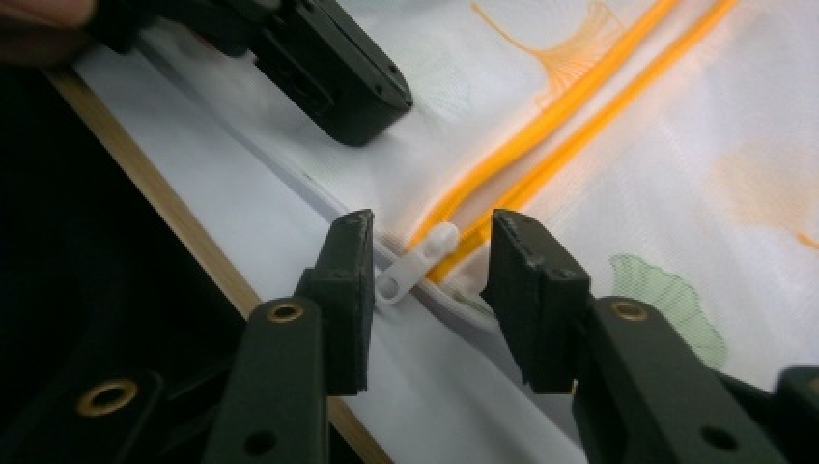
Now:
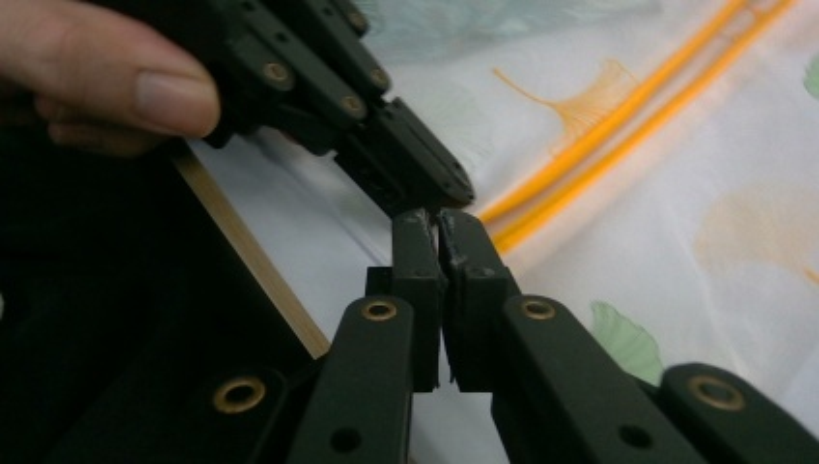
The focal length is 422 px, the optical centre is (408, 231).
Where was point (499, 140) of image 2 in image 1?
[479, 95]
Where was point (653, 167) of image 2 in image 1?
[649, 122]
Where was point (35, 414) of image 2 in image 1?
out of view
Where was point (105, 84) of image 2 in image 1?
out of view
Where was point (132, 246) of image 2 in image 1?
[51, 233]
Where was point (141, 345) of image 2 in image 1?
[68, 348]
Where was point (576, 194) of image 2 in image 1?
[568, 154]
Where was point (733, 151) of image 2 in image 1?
[730, 104]
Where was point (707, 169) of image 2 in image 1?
[706, 123]
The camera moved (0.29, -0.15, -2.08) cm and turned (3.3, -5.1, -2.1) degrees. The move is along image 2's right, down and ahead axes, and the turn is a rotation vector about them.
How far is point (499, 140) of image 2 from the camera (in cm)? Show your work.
Match in image 1: (479, 95)
Lens distortion: small
Corrected for the turn = (479, 95) rotated by (-3.3, 5.1, 2.1) degrees = (521, 122)
Shift in x = 521 - 499 = 22 px
Pixels from centre = 521 - 408 = 113 px
Depth = (focal length × move right - pixels from centre × move ahead) / shift = (422 × 0.29 - 113 × (-2.08)) / 22 = (122.38 - (-235.04)) / 22 = 357.42 / 22 = 16.2 cm
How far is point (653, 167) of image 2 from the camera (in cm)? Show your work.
Match in image 1: (649, 122)
Lens distortion: small
Corrected for the turn = (649, 122) rotated by (-3.3, 5.1, 2.1) degrees = (702, 152)
Shift in x = 702 - 653 = 49 px
Pixels from centre = 702 - 408 = 294 px
Depth = (focal length × move right - pixels from centre × move ahead) / shift = (422 × 0.29 - 294 × (-2.08)) / 49 = (122.38 - (-611.52)) / 49 = 733.9 / 49 = 15.0 cm
